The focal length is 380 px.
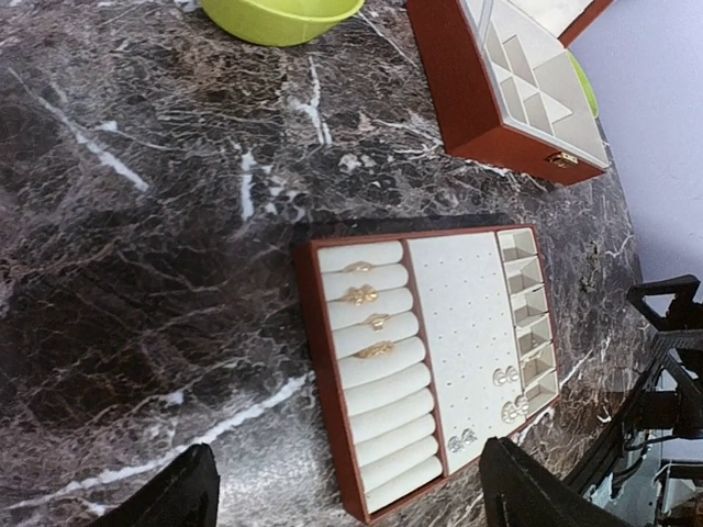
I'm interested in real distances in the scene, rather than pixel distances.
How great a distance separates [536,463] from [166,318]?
0.158 meters

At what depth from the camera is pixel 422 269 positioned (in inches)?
8.52

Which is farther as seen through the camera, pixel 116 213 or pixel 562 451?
pixel 562 451

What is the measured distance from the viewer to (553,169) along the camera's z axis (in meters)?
0.337

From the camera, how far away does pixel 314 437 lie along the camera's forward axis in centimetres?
18.8

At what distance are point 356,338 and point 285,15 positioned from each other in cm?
17.1

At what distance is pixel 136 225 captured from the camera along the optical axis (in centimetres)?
16.2

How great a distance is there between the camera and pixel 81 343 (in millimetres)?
139

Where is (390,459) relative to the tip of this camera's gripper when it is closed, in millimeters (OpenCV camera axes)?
(24, 51, 92)

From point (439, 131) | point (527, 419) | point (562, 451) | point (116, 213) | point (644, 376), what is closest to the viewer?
point (116, 213)

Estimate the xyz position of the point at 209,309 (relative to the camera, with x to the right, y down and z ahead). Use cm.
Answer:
(-6.4, 2.1, 17.4)

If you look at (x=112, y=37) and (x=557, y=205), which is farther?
(x=557, y=205)

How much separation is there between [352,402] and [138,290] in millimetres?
116

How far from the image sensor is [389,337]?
196mm

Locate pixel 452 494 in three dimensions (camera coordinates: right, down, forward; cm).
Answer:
(7.9, 16.5, 22.9)

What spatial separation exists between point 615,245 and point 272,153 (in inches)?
20.69

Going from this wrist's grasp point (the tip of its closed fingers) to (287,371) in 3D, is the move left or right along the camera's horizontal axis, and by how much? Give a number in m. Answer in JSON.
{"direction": "left", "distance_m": 0.031}

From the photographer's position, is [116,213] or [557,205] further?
[557,205]

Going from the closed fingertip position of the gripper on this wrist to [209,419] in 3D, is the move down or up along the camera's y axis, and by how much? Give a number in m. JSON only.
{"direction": "down", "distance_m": 0.020}

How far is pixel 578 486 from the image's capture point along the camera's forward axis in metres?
0.327

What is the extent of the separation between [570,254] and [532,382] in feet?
0.614

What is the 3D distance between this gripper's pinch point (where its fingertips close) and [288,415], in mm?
99

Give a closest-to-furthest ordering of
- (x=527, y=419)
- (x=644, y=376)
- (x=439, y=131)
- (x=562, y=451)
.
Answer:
(x=527, y=419) → (x=439, y=131) → (x=562, y=451) → (x=644, y=376)

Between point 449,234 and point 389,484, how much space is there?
0.510 feet

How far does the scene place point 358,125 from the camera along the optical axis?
24.2cm

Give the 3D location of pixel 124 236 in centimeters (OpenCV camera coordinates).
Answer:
(-10.3, -1.3, 15.7)

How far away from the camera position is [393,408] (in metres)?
0.190
